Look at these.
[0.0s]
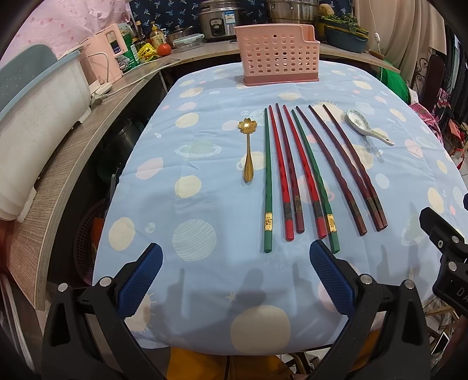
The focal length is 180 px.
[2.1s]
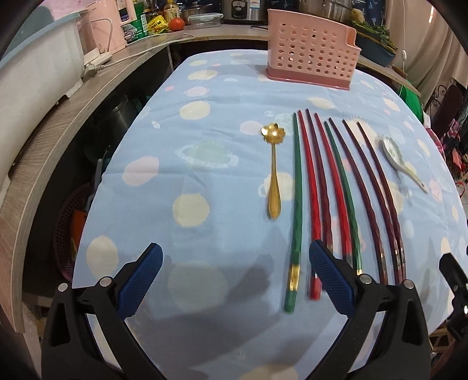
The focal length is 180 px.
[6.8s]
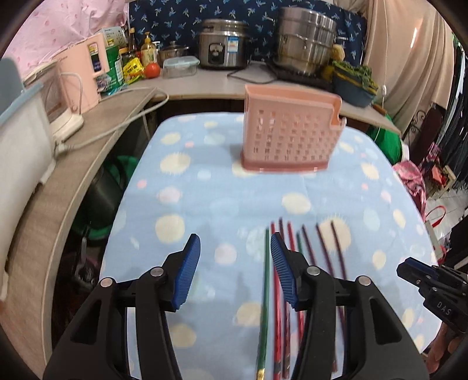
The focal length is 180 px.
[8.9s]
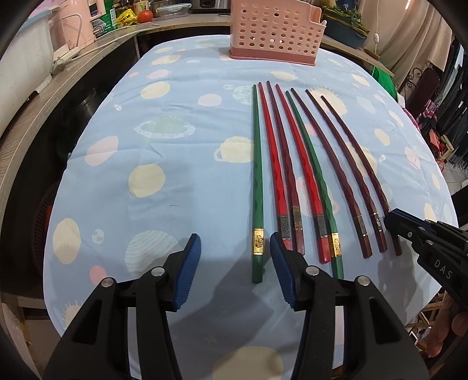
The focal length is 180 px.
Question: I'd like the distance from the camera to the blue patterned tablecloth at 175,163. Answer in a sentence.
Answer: The range from the camera to the blue patterned tablecloth at 175,163 is 15.5 centimetres.

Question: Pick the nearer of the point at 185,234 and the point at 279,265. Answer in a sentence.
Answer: Of the point at 185,234 and the point at 279,265, the lower depth value goes to the point at 279,265.

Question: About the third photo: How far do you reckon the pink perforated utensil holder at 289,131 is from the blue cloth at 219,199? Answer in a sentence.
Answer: The real-world distance between the pink perforated utensil holder at 289,131 and the blue cloth at 219,199 is approximately 15.5 centimetres.

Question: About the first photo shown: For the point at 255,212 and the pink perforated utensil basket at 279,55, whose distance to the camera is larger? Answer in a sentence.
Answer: Between the point at 255,212 and the pink perforated utensil basket at 279,55, the more distant from the lens is the pink perforated utensil basket at 279,55.

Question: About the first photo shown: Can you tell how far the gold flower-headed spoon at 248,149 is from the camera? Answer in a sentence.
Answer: The depth of the gold flower-headed spoon at 248,149 is 23.9 centimetres.

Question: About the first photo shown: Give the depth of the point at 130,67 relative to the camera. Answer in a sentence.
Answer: The z-distance from the camera to the point at 130,67 is 56.8 centimetres.

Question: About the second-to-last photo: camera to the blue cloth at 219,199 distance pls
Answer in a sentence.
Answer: From where the picture was taken, the blue cloth at 219,199 is about 28.7 centimetres away.

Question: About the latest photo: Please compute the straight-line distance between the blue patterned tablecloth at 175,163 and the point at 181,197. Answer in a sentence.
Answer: The straight-line distance between the blue patterned tablecloth at 175,163 and the point at 181,197 is 3.5 centimetres.

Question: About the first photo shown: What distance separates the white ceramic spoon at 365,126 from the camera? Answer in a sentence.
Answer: Relative to the camera, the white ceramic spoon at 365,126 sits at a depth of 23.3 centimetres.

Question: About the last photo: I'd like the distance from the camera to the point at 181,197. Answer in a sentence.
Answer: In camera coordinates, the point at 181,197 has a depth of 14.0 centimetres.

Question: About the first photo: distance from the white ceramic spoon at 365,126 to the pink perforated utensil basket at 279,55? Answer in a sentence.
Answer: As the crow flies, the white ceramic spoon at 365,126 to the pink perforated utensil basket at 279,55 is 22.8 centimetres.

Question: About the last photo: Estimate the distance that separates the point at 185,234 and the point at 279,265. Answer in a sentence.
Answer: The straight-line distance between the point at 185,234 and the point at 279,265 is 7.0 centimetres.

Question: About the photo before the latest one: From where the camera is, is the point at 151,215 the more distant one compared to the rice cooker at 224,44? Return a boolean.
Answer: false

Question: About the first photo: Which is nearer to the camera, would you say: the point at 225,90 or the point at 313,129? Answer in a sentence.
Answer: Between the point at 225,90 and the point at 313,129, the lens is nearest to the point at 313,129.

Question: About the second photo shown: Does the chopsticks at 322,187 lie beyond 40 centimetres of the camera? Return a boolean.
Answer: false

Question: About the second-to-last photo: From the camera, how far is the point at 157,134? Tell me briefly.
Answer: The depth of the point at 157,134 is 40.6 centimetres.

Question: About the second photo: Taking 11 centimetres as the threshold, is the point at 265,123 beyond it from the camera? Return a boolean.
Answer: true

